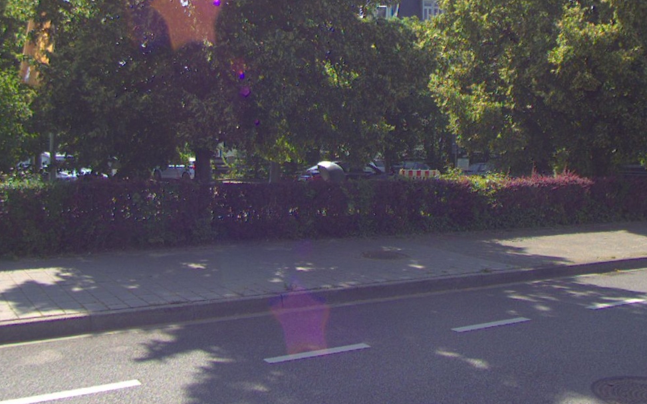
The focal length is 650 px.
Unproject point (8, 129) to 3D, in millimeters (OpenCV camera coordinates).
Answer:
(-4996, -1087, 9976)

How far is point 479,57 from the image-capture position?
64.1 ft

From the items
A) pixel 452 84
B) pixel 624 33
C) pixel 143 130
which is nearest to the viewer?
pixel 143 130

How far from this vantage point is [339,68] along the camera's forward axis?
13282mm

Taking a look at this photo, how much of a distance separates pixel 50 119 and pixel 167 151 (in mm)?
3446

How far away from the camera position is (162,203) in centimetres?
933

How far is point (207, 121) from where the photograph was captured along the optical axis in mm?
10060

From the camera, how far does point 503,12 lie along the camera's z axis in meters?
18.5

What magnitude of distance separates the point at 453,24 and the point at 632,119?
18.0 ft

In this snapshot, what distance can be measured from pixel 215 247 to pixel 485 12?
11567 mm

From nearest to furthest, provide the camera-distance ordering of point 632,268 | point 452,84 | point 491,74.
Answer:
1. point 632,268
2. point 452,84
3. point 491,74

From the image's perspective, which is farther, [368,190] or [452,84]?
[452,84]

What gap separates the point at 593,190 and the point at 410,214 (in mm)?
5495

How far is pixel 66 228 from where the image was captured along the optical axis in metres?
8.59

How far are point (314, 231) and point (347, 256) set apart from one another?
1.85 m

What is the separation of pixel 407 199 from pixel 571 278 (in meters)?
3.80

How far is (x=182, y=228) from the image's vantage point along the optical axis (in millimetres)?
9656

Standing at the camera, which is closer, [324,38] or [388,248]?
[388,248]

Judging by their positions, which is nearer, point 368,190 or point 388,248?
point 388,248

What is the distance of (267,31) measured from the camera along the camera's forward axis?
1065cm

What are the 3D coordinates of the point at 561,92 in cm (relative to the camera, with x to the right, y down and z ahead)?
(656, -295, 1862)

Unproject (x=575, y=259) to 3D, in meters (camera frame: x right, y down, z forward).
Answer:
(3.61, 0.78, 9.88)

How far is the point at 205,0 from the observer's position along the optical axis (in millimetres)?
9831
